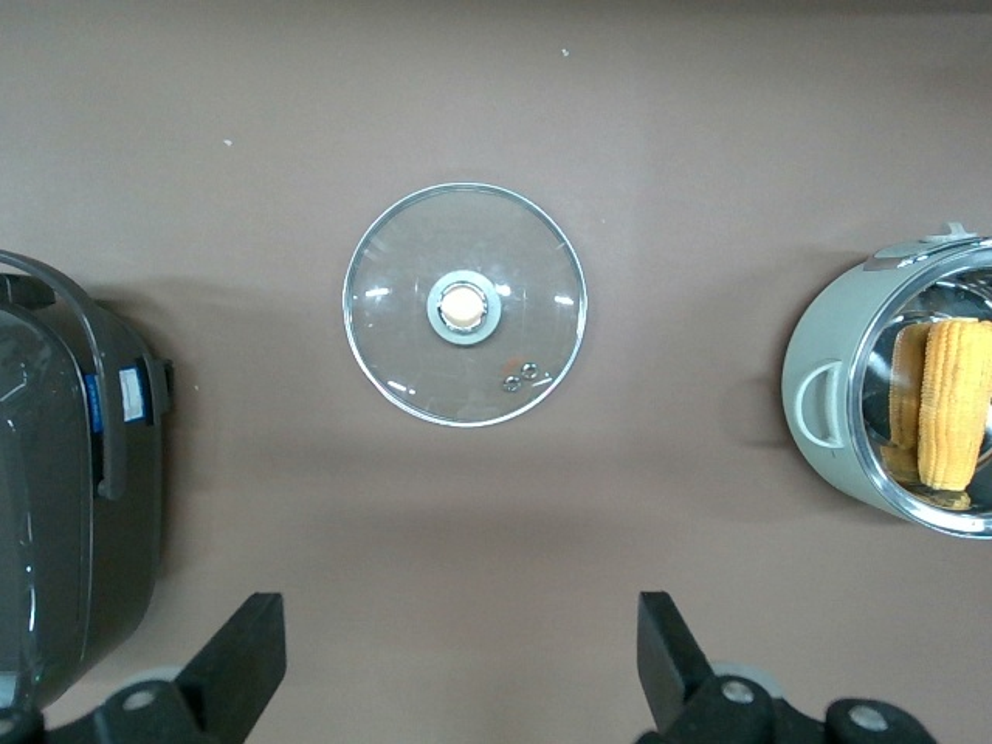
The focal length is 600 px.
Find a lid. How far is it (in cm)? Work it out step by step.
Position in the image: (467, 285)
Edge pixels: (464, 183), (464, 425)
Size in the image = 425 - 183 = 242 px
Real size: about 23.9 cm
Depth = focal length * real size / size in the image = 600 * 23.9 / 242 = 59.3 cm
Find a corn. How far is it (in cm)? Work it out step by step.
Position in the image: (955, 394)
Edge pixels: (947, 489), (963, 320)
Size in the image = sqrt((963 - 947)^2 + (489 - 320)^2) = 170 px
Real size: about 14.8 cm
Depth = focal length * real size / size in the image = 600 * 14.8 / 170 = 52.2 cm
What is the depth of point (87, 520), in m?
0.47
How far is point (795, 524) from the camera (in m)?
0.62
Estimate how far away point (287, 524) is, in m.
0.62
